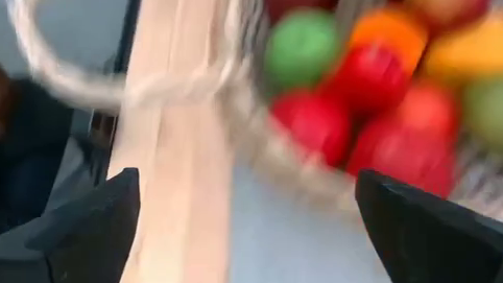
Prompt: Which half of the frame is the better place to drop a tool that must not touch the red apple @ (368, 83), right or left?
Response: left

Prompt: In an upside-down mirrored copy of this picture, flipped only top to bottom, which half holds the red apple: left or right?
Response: right

